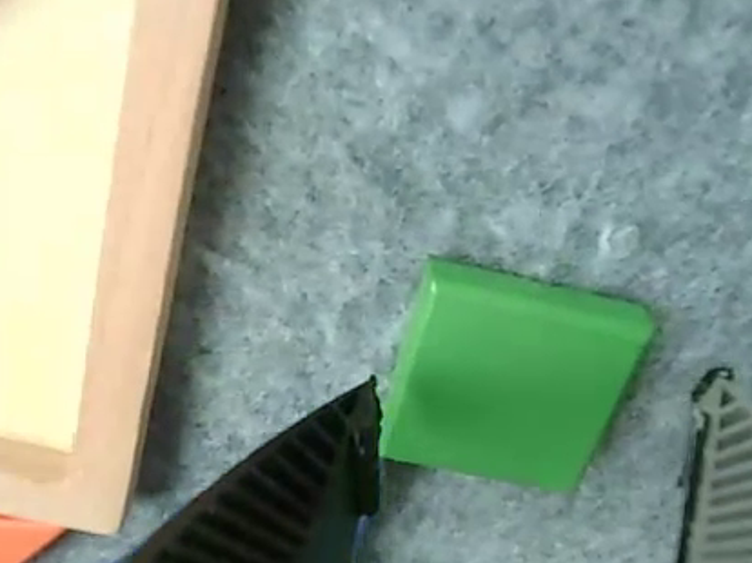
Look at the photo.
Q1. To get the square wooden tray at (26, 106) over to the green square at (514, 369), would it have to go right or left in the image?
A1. right

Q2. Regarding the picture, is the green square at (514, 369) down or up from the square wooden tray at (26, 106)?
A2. down

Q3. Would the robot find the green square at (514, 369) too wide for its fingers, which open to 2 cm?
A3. Yes.

